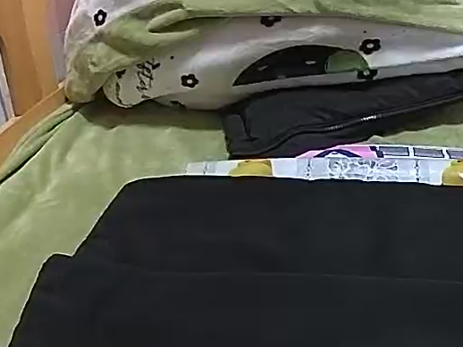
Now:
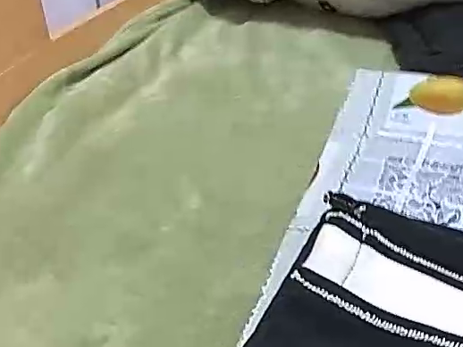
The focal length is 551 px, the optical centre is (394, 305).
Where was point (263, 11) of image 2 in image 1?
[129, 114]
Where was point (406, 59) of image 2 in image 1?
[231, 146]
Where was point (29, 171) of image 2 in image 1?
out of view
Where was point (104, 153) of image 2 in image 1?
[13, 252]
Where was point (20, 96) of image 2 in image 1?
out of view
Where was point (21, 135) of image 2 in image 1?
out of view
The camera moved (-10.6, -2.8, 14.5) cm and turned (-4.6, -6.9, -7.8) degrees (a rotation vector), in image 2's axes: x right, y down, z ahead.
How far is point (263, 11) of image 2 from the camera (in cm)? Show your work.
Same point in image 1: (129, 114)
Lens distortion: too large to triangulate
Depth by eye ≈ 61.6 cm
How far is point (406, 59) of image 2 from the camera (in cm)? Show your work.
Same point in image 1: (231, 146)
Lens distortion: too large to triangulate
Depth by eye ≈ 49.9 cm
